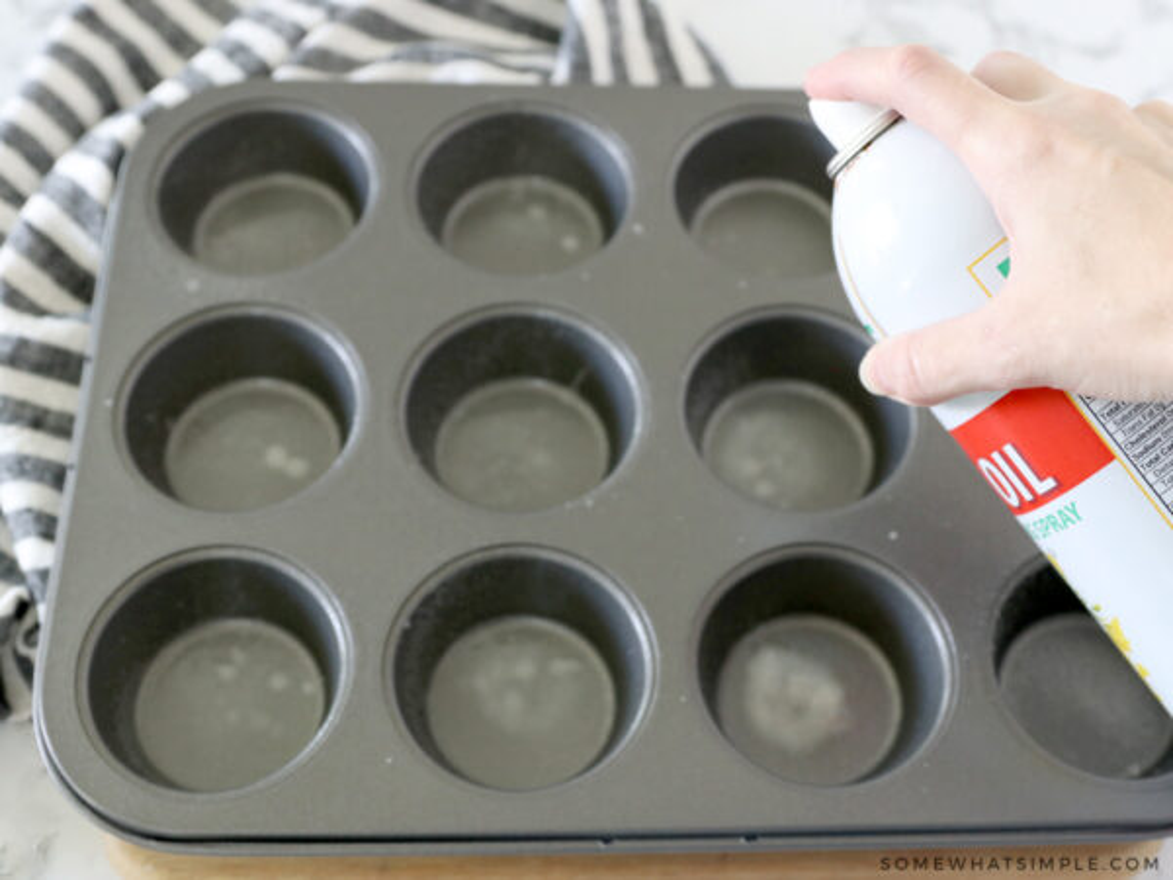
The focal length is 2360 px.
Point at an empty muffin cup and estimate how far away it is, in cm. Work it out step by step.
Pixel: (214, 669)
Edges: (96, 730), (331, 609)
Size in pixels = √((331 - 96)² + (730 - 609)²) = 264 px
Actual size ≈ 6.9 cm
Depth = focal length × actual size / size in pixels = 2360 × 6.9 / 264 = 61.7 cm
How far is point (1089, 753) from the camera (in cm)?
60.9
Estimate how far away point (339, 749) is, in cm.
57.1
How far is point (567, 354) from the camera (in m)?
0.661
